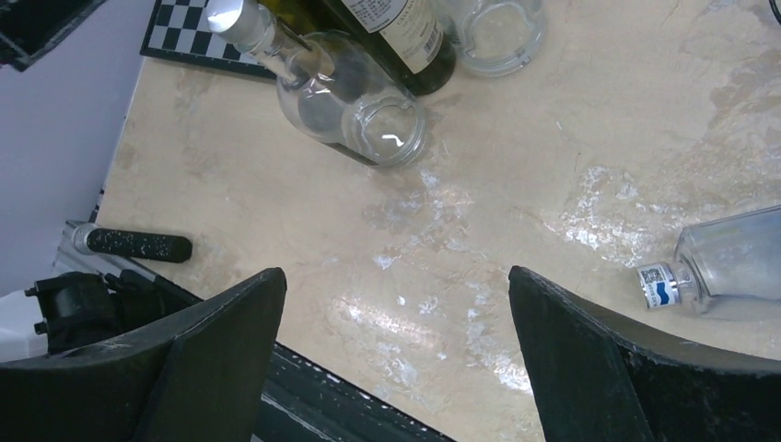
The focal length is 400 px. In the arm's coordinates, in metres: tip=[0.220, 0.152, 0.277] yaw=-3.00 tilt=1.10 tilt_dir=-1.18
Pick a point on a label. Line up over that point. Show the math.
Label: pixel (655, 273)
Going straight down, the gripper lands at: (515, 310)
Error right in the image: about 0.110 m
Error up in the image: about 0.023 m
Image right, in the arm's axes = (cos(yaw), sin(yaw)) = (cos(-3.00), sin(-3.00)) = (-0.990, -0.141)
Image up, in the arm's axes = (-sin(yaw), cos(yaw)) = (0.141, -0.990)
Move = error right * image right + error up * image up = 0.110 * (-0.990, -0.141) + 0.023 * (0.141, -0.990) = (-0.106, -0.038) m
Goal = tip + move = (0.220, 0.152) + (-0.106, -0.038) = (0.114, 0.114) m
Length of the move = sqrt((-0.106)^2 + (-0.038)^2) = 0.113 m
Lined up before moving (within 0.02 m)? 0.113 >= 0.02, so no
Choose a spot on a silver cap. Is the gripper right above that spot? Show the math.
Silver cap: pixel (237, 17)
Going straight down, the gripper lands at: (515, 310)
Error right in the image: about -0.107 m
Error up in the image: about 0.167 m
Image right, in the arm's axes = (cos(yaw), sin(yaw)) = (cos(-3.00), sin(-3.00)) = (-0.990, -0.141)
Image up, in the arm's axes = (-sin(yaw), cos(yaw)) = (0.141, -0.990)
Move = error right * image right + error up * image up = -0.107 * (-0.990, -0.141) + 0.167 * (0.141, -0.990) = (0.129, -0.150) m
Goal = tip + move = (0.220, 0.152) + (0.129, -0.150) = (0.349, 0.002) m
Length of the move = sqrt(0.129^2 + (-0.150)^2) = 0.198 m
Lined up (within 0.02 m)? 0.198 >= 0.02, so no
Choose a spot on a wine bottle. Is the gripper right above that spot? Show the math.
Wine bottle: pixel (394, 27)
Going straight down, the gripper lands at: (515, 310)
Error right in the image: about -0.056 m
Error up in the image: about 0.227 m
Image right, in the arm's axes = (cos(yaw), sin(yaw)) = (cos(-3.00), sin(-3.00)) = (-0.990, -0.141)
Image up, in the arm's axes = (-sin(yaw), cos(yaw)) = (0.141, -0.990)
Move = error right * image right + error up * image up = -0.056 * (-0.990, -0.141) + 0.227 * (0.141, -0.990) = (0.087, -0.217) m
Goal = tip + move = (0.220, 0.152) + (0.087, -0.217) = (0.307, -0.065) m
Length of the move = sqrt(0.087^2 + (-0.217)^2) = 0.234 m
Lined up (within 0.02 m)? 0.234 >= 0.02, so no
